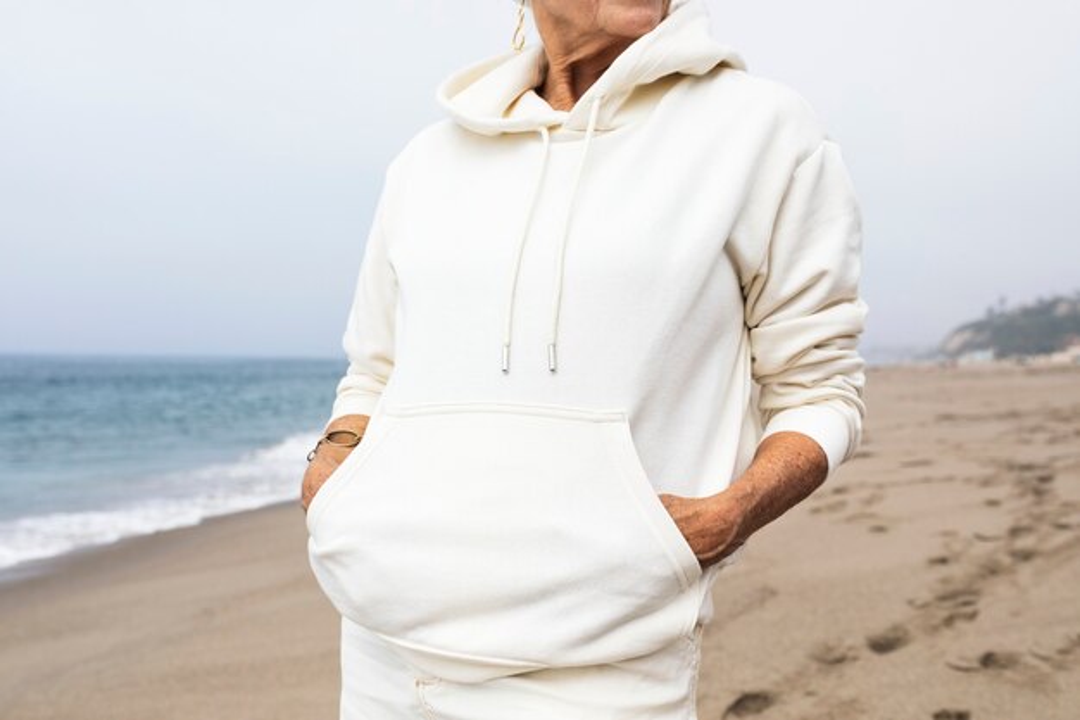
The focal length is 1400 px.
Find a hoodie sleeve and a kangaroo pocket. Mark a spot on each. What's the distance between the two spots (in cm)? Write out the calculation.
Hoodie sleeve: at (811, 311), depth ≈ 132.8 cm
Kangaroo pocket: at (502, 541), depth ≈ 123.1 cm
Difference across the image ≈ 35.6 cm
Depth difference = 132.8 - 123.1 = 9.7 cm
Distance = √(difference across the image² + depth difference²) = √(35.6² + 9.7²) = 36.9 cm
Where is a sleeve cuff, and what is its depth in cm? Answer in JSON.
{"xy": [815, 429], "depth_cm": 132.2}
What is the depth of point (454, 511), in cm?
124.7
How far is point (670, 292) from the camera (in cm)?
126.4
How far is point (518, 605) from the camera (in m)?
1.227
